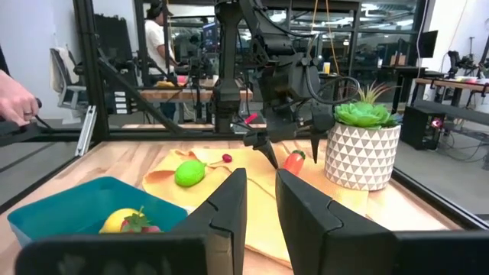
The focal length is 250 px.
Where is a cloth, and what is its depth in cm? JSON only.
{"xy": [265, 241], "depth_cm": 33.2}
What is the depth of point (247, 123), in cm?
78.3
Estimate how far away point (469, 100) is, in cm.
326.2
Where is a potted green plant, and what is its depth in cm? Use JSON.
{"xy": [365, 131], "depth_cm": 44.2}
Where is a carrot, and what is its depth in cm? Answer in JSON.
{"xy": [294, 161], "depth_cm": 53.0}
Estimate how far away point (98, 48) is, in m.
0.68
